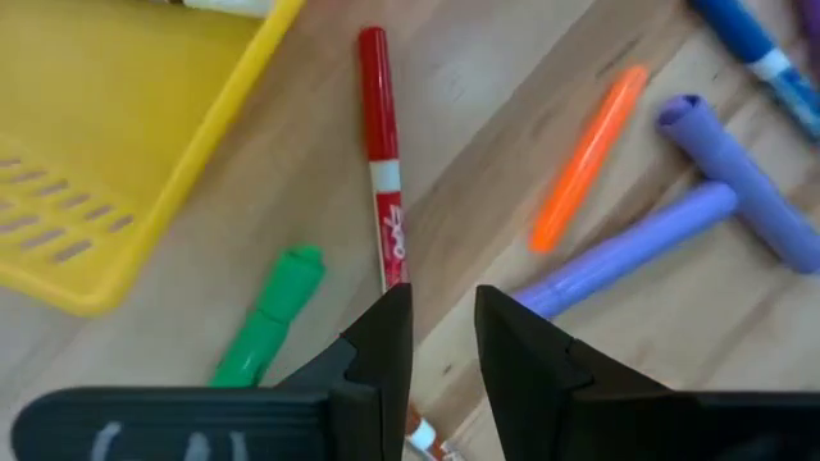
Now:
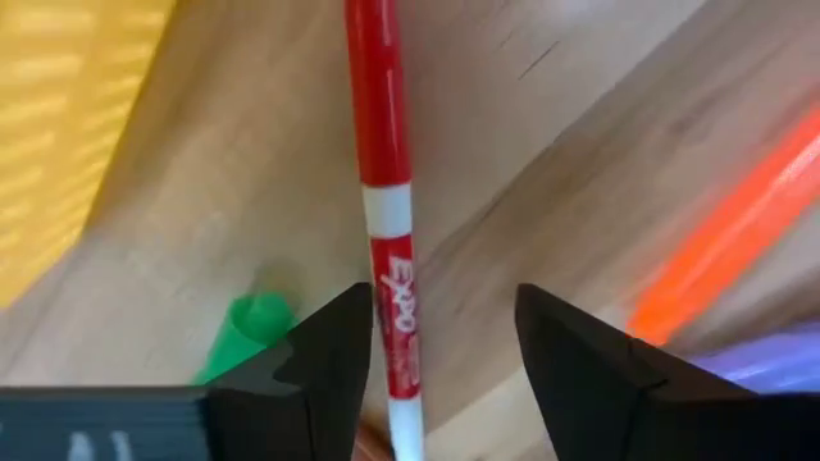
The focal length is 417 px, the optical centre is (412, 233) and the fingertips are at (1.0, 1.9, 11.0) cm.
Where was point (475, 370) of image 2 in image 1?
[443, 293]
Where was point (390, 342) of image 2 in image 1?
[389, 266]
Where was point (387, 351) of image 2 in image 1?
[387, 272]
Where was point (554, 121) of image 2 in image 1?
[468, 130]
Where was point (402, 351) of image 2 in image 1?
[397, 272]
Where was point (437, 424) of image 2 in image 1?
[419, 341]
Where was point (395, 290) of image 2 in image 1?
[392, 227]
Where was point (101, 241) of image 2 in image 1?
[179, 222]
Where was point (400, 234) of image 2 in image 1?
[394, 191]
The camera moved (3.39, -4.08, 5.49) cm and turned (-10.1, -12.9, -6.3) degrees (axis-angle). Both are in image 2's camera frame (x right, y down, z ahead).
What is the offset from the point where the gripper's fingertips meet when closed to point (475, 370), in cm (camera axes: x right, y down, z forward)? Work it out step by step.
Same point in image 1: (443, 293)
Lens distortion: small
Corrected for the turn = (443, 293) rotated by (10.1, 12.9, 6.3) degrees = (537, 228)
Parallax in y = 228 - 370 = -142 px
Pixels from centre = 228 - 233 = -5 px
Depth = (focal length * move down - pixels from centre * move ahead) / parallax = (417 * (-4.08) - (-5) * 5.49) / (-142) = (-1701.36 - (-27.45)) / (-142) = -1673.91 / (-142) = 11.8 cm
Right of the camera = (x - centre x) * depth / focal length = (475 - 412) * 11.8 / 417 = 1.8 cm
Down from the camera = (y - centre y) * depth / focal length = (370 - 233) * 11.8 / 417 = 3.9 cm
From the fingertips = (right, down, depth) - fingertips = (1.8, 3.9, 11.8) - (1.0, 1.9, 11.0) = (0.8, 2.0, 0.8) cm
Between the fingers? no
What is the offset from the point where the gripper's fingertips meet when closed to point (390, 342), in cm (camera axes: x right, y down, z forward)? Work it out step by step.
Same point in image 1: (389, 266)
Lens distortion: small
Corrected for the turn = (389, 266) rotated by (10.1, 12.9, 6.3) degrees = (484, 195)
Parallax in y = 195 - 342 = -147 px
Pixels from centre = 195 - 233 = -38 px
Depth = (focal length * move down - pixels from centre * move ahead) / parallax = (417 * (-4.08) - (-38) * 5.49) / (-147) = (-1701.36 - (-208.62)) / (-147) = -1492.74 / (-147) = 10.2 cm
Right of the camera = (x - centre x) * depth / focal length = (390 - 412) * 10.2 / 417 = -0.5 cm
Down from the camera = (y - centre y) * depth / focal length = (342 - 233) * 10.2 / 417 = 2.7 cm
From the fingertips = (right, down, depth) - fingertips = (-0.5, 2.7, 10.2) - (1.0, 1.9, 11.0) = (-1.5, 0.8, -0.8) cm
Between the fingers? yes
